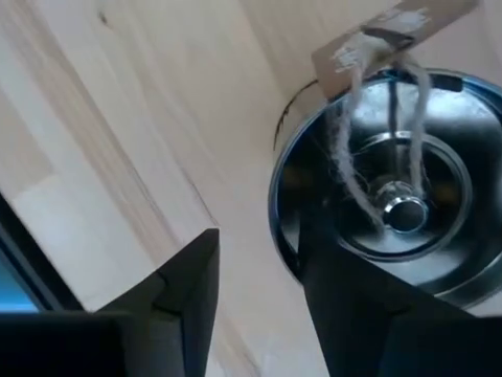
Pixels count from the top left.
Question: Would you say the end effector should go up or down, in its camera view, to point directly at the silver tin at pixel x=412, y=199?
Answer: Up.

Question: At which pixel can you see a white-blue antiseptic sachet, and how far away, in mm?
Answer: I can't answer that: there isn't a white-blue antiseptic sachet in the photo.

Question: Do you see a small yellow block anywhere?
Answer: No.

